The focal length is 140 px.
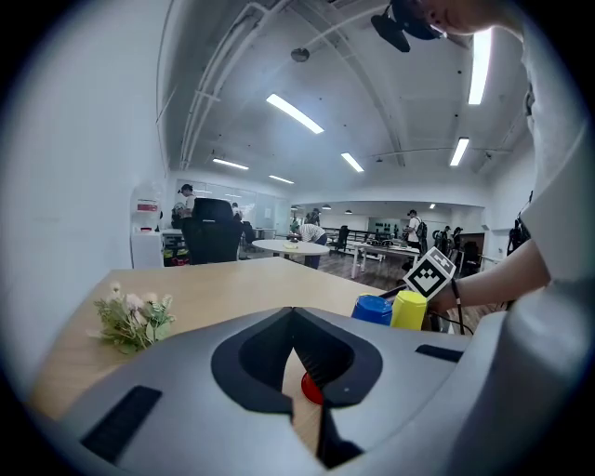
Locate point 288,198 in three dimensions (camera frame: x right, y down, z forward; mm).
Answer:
(-281, -1830, 6365)

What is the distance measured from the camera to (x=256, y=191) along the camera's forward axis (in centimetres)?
548.1

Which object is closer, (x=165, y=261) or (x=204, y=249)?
(x=204, y=249)

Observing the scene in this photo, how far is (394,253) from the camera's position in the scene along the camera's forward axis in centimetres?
220.6

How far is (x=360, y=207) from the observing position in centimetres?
530.2

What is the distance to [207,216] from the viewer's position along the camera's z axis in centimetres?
98.2

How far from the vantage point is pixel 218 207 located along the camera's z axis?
1003 mm

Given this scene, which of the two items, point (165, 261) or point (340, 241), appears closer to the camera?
point (165, 261)

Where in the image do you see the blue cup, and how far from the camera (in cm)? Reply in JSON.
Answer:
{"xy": [375, 309], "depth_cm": 14.0}

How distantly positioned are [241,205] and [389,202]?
545.2cm

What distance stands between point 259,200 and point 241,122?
120.99 inches

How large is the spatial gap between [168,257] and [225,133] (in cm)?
395.1

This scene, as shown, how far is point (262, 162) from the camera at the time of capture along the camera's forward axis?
17.161 feet

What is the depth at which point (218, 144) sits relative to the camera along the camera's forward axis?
153.57 inches

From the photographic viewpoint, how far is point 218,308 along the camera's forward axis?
34.3cm

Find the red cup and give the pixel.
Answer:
(312, 389)

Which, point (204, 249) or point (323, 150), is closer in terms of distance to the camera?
point (204, 249)

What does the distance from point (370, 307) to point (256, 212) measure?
19.059ft

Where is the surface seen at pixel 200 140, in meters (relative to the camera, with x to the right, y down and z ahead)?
(-3.055, -3.148, 3.486)
